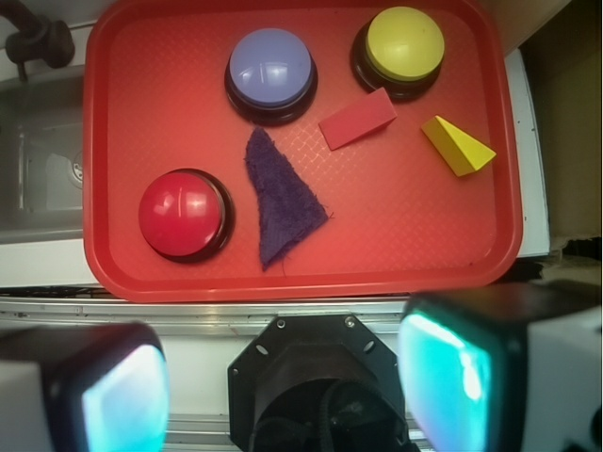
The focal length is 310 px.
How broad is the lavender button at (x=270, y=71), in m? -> approx. 0.073 metres
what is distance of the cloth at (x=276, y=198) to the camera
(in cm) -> approx. 28.0 centimetres
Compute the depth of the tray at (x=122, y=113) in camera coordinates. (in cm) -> approx. 29.2 centimetres
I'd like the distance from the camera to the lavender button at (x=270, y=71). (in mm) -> approx. 260 millimetres
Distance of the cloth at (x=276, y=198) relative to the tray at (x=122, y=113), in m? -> approx. 0.172 metres
